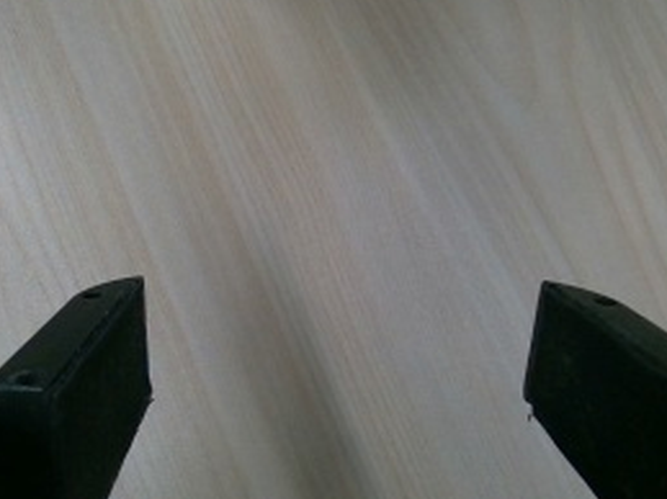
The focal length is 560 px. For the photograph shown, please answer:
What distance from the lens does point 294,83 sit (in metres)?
0.179

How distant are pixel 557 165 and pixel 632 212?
2.9cm

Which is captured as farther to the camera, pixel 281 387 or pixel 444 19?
pixel 444 19

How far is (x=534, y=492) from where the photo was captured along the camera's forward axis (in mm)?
174

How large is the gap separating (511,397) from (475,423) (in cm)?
1.4

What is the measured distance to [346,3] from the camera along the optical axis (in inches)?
7.30

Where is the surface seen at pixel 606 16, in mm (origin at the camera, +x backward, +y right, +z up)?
(-199, 91, 78)

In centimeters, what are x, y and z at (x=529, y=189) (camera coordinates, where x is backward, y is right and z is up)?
(-18.7, 6.2, 1.9)

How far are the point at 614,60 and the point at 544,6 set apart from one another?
2.9cm

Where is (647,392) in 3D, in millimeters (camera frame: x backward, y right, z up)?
(-75, 40, -19)

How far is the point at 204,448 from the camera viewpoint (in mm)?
160

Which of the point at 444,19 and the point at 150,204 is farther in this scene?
the point at 444,19

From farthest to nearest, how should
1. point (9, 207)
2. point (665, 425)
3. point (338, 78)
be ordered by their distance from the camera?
point (338, 78)
point (9, 207)
point (665, 425)

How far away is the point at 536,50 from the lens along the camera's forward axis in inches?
7.62

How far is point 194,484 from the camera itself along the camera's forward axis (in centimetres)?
15.9

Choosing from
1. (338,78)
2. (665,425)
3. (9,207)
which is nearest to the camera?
(665,425)

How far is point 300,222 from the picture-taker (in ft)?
0.570

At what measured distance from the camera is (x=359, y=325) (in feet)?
0.565

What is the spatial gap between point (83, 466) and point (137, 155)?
0.117 metres

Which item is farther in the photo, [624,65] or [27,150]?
[624,65]

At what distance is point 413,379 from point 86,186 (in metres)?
0.116

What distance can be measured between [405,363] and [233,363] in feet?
0.172

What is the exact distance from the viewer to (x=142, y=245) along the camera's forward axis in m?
0.165
